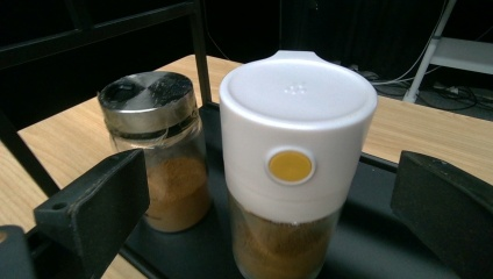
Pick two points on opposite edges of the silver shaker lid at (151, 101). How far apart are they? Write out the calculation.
Actual size ≈ 5.1 cm
Endpoints: (103, 112), (193, 92)
Size in the image = √((193 − 103)² + (112 − 92)²) = 92 px
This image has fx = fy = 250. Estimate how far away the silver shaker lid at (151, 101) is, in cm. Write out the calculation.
Distance from the camera = focal length × actual size ÷ size in the image = 250 × 5.1 ÷ 92 = 13.9 cm
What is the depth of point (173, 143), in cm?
15.3
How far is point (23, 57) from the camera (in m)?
0.147
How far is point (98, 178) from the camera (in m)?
0.068
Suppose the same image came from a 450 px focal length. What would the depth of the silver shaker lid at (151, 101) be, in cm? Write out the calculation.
Distance from the camera = focal length × actual size ÷ size in the image = 450 × 5.1 ÷ 92 = 24.9 cm
